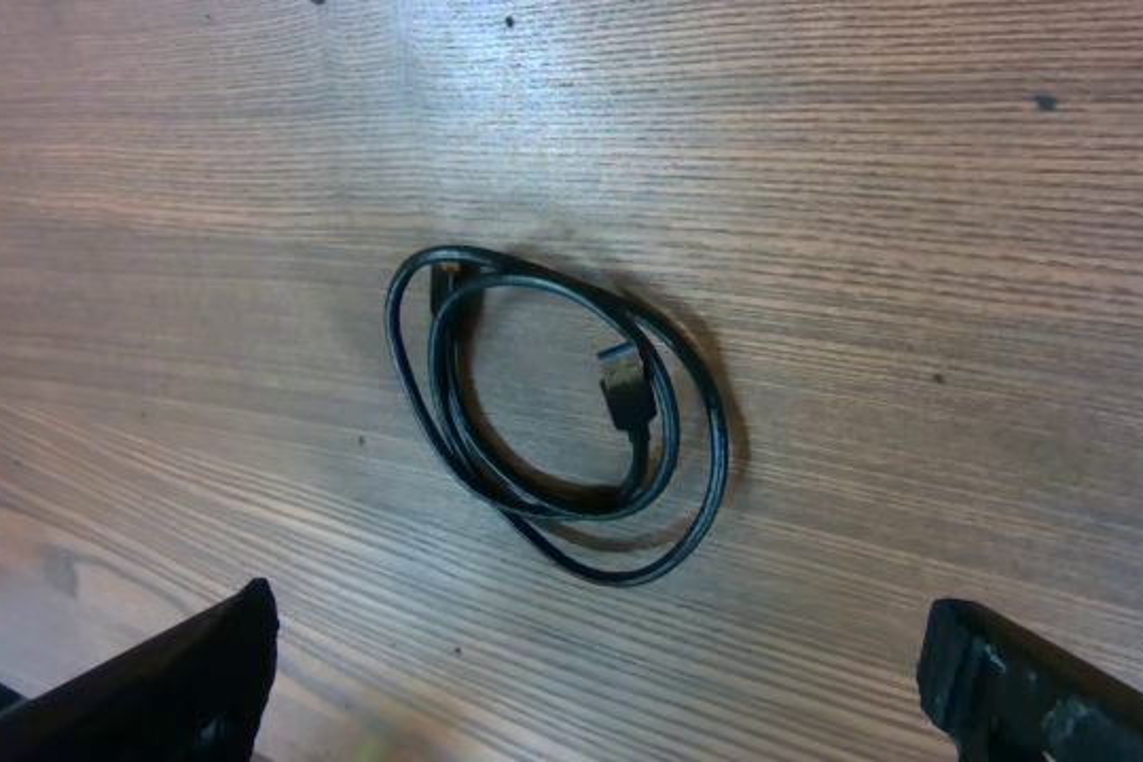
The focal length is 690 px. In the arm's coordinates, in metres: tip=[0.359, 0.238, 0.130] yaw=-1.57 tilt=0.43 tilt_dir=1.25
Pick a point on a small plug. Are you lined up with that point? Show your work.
Small plug: pixel (627, 390)
Spot straight below the gripper: (787, 371)
Gap right in the picture ≈ -0.043 m
Gap up in the picture ≈ -0.004 m
Picture right, in the arm's axes = (cos(yaw), sin(yaw)) = (cos(-1.57), sin(-1.57)) = (0.001, -1.000)
Picture up, in the arm's axes = (-sin(yaw), cos(yaw)) = (1.000, 0.001)
Move = gap right * picture right + gap up * picture up = -0.043 * (0.001, -1.000) + (-0.004) * (1.000, 0.001) = (-0.004, 0.043) m
New position = tip + move = (0.359, 0.238) + (-0.004, 0.043) = (0.355, 0.281) m
Distance to move = sqrt((-0.004)^2 + 0.043^2) = 0.043 m
Lined up (within 0.02 m)? 0.043 >= 0.02, so no
